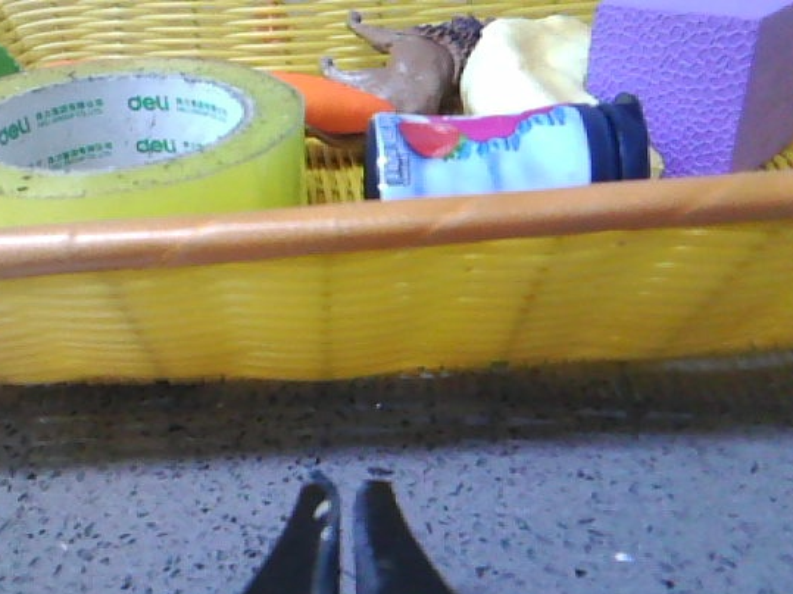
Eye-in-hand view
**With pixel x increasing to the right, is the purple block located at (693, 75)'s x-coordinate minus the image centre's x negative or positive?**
positive

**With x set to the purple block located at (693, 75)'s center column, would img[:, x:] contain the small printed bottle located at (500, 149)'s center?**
no

